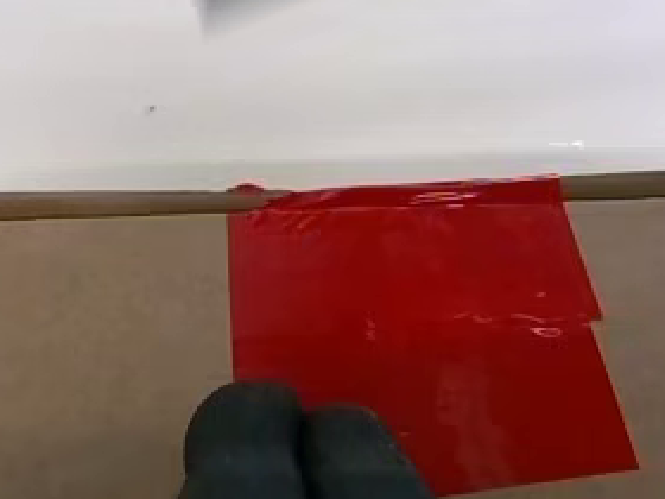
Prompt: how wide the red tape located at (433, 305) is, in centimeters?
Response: 4.5 cm

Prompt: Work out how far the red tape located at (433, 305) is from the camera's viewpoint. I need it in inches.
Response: 4.8 in

